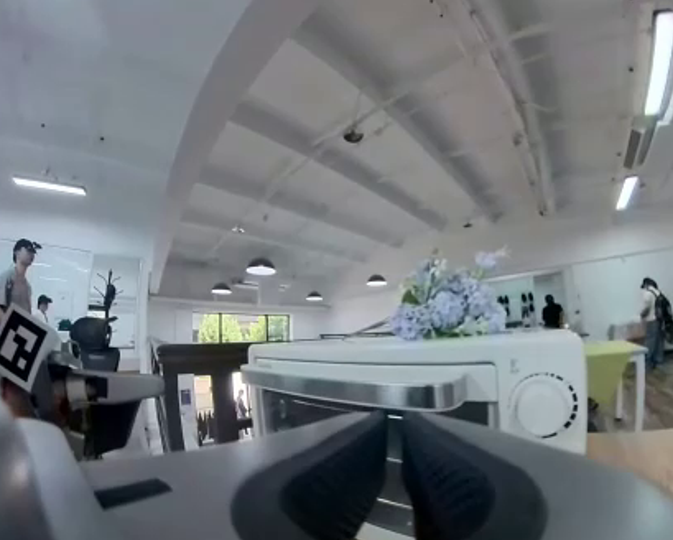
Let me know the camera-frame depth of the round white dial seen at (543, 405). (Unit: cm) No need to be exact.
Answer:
Close to 12 cm.
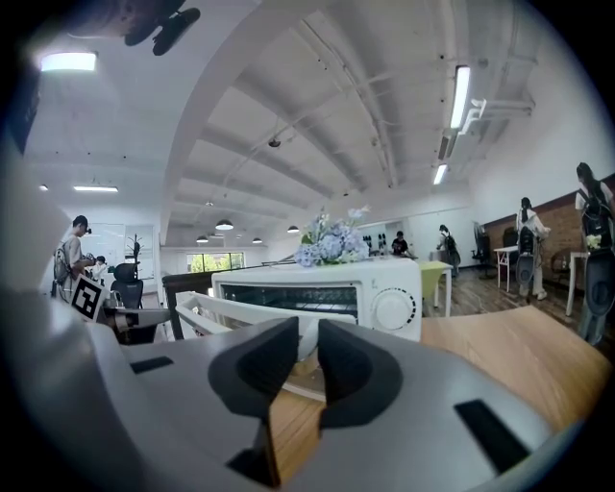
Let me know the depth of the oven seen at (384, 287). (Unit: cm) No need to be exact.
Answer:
Close to 16 cm.
